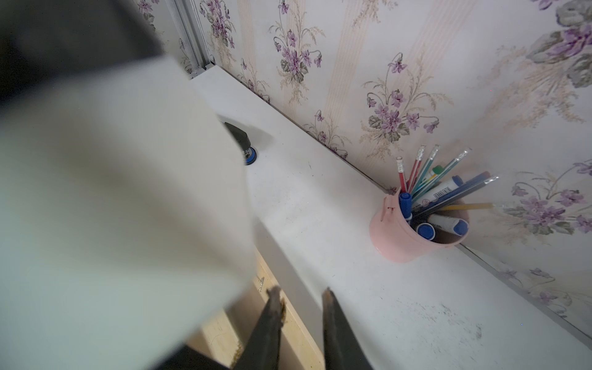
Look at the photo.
### Verify: the spot at pixel x=300, y=252 has smaller depth from the camera than the spot at pixel x=487, y=105. Return JSON.
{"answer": false}

